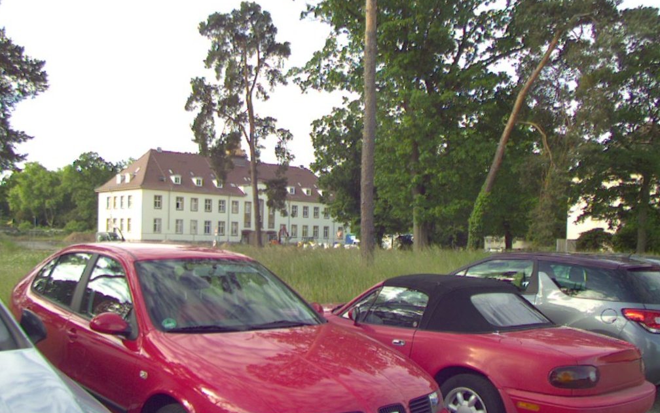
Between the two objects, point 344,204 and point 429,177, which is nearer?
point 429,177

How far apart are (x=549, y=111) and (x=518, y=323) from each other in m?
43.3

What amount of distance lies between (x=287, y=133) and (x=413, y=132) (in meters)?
13.9

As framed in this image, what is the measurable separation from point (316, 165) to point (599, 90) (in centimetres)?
3909

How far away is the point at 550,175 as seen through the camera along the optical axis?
146ft

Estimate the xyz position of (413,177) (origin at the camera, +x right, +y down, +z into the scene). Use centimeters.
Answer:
(572, -185, 4657)

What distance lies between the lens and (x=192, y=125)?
54.6 m

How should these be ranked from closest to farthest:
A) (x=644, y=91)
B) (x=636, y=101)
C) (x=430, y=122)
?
1. (x=430, y=122)
2. (x=636, y=101)
3. (x=644, y=91)

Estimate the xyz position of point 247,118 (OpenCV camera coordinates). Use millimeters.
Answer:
(-7544, -7571, 58693)

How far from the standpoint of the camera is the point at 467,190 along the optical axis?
46.9 m

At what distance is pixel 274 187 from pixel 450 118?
633 inches

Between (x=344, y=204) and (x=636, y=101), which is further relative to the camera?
(x=344, y=204)

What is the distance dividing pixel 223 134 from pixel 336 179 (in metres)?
19.9

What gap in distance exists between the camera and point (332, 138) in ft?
251

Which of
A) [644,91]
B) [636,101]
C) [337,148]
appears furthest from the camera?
[337,148]

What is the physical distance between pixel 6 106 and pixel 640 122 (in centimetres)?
5178

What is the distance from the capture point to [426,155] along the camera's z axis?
45670 millimetres

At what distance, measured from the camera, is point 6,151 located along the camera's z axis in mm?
42593

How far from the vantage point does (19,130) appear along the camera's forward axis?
43960 millimetres

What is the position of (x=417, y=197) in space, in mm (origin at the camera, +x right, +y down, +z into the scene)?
(6189, -582, 48106)

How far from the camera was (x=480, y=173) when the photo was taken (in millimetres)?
47648

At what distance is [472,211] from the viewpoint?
4578 centimetres
